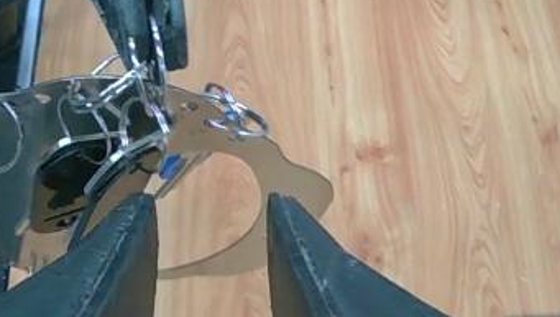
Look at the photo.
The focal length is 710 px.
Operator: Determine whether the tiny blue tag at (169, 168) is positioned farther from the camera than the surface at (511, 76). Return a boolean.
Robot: false
